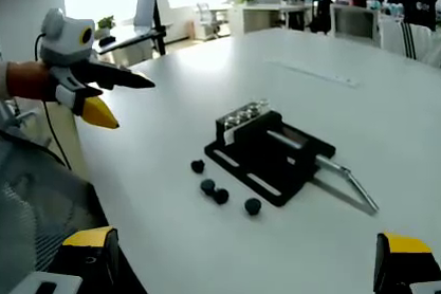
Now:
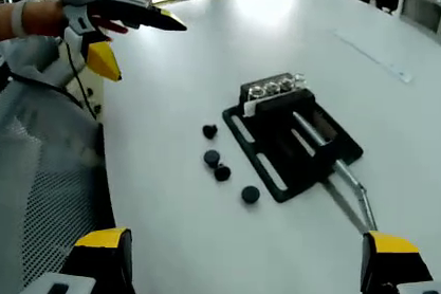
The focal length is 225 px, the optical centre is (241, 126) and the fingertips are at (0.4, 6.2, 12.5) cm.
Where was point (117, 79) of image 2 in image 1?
[115, 127]
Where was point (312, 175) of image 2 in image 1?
[299, 177]
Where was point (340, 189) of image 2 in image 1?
[327, 182]
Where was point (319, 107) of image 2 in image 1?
[287, 125]
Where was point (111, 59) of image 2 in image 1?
[107, 110]
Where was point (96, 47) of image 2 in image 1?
[92, 100]
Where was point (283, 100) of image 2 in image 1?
[256, 123]
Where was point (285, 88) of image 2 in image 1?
[254, 113]
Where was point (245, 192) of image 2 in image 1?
[247, 204]
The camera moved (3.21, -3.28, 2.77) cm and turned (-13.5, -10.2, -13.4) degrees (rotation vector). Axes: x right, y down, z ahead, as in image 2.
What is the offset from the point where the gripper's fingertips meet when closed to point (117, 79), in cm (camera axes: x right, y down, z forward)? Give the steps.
Same point in image 1: (115, 127)
Lens distortion: large, but it mostly cancels out here
With the camera's turn undone = (115, 127) rotated by (13.5, 10.2, 13.4) degrees = (168, 51)
Parallax in x = 168 - 117 = 51 px
Pixels from centre = 168 - 241 = -73 px
Depth = (focal length × move right - pixels from centre × move ahead) / parallax = (225 × 3.21 - (-73) × 2.77) / 51 = (722.25 - (-202.21)) / 51 = 924.46 / 51 = 18.1 cm
Right of the camera ≈ -11.3 cm
Down from the camera ≈ -4.3 cm
Offset = (right, down, depth) - fingertips = (-11.3, -4.3, 18.1) - (0.4, 6.2, 12.5) = (-11.7, -10.5, 5.6) cm
If I closed now, would that point be between the fingertips? no
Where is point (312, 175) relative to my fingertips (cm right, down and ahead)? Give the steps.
Same point in image 1: (299, 177)
Lens distortion: small
With the camera's turn undone = (299, 177) rotated by (13.5, 10.2, 13.4) degrees = (333, 142)
Parallax in y = 142 - 175 = -33 px
Pixels from centre = 142 - 126 = 16 px
Depth = (focal length × move down - pixels from centre × move ahead) / parallax = (225 × (-3.28) - 16 × 2.77) / (-33) = (-738 - 44.32) / (-33) = -782.32 / (-33) = 23.7 cm
Right of the camera ≈ 7.9 cm
Down from the camera ≈ 5.4 cm
Offset = (right, down, depth) - fingertips = (7.9, 5.4, 23.7) - (0.4, 6.2, 12.5) = (7.5, -0.8, 11.2) cm
If I closed now, would that point be between the fingertips? no
